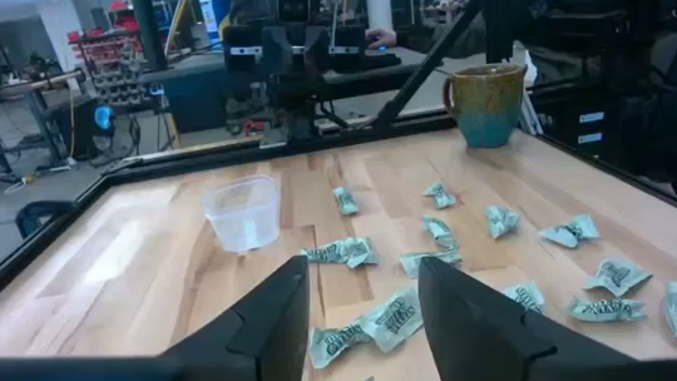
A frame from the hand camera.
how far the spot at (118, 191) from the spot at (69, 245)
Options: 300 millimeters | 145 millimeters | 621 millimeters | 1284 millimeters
145 millimeters
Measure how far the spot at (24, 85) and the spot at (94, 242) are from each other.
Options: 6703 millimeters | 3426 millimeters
3426 millimeters
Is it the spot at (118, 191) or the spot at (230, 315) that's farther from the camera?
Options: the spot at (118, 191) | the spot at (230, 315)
the spot at (118, 191)
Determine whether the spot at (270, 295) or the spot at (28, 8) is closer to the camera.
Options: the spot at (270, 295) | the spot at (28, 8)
the spot at (270, 295)
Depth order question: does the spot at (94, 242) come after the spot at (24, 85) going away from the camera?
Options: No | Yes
No
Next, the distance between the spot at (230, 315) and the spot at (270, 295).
11 millimeters
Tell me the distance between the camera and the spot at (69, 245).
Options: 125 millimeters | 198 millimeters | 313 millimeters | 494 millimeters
494 millimeters
